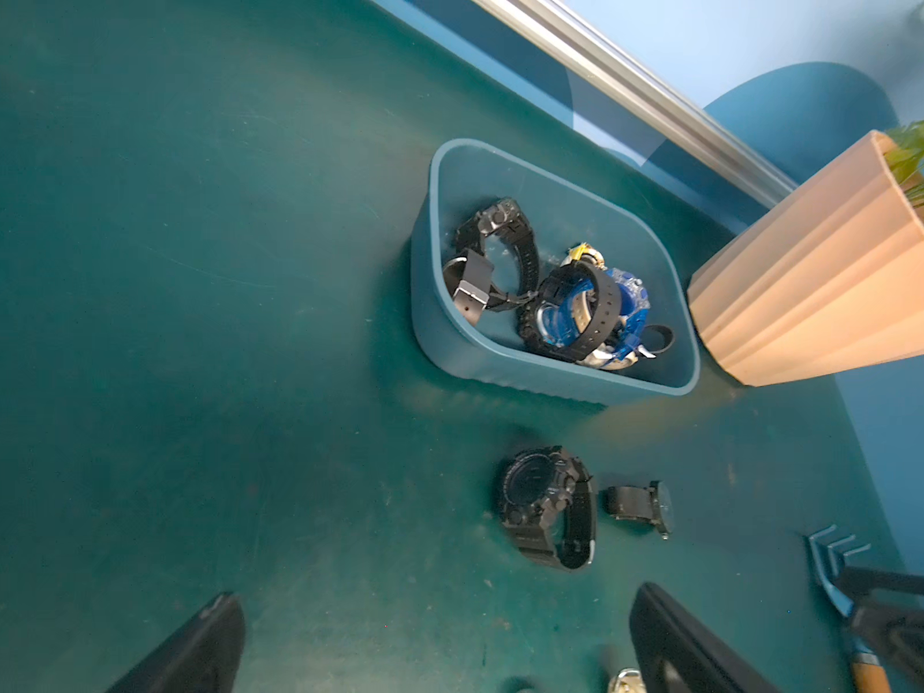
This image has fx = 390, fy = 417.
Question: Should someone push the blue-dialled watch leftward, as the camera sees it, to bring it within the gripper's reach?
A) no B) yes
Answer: B) yes

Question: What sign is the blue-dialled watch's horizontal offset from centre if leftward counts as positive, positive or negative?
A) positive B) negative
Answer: B) negative

